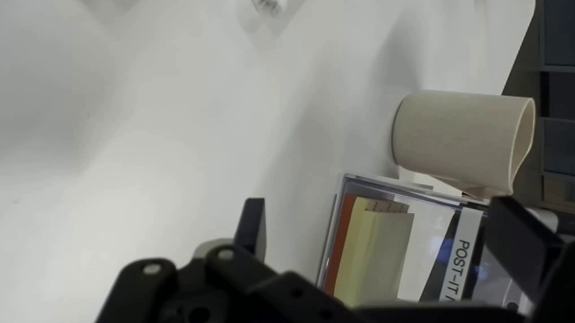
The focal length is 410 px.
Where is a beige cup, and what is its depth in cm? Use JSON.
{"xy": [462, 136], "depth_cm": 33.5}
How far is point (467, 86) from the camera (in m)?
0.523
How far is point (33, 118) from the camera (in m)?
0.147
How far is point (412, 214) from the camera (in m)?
0.356
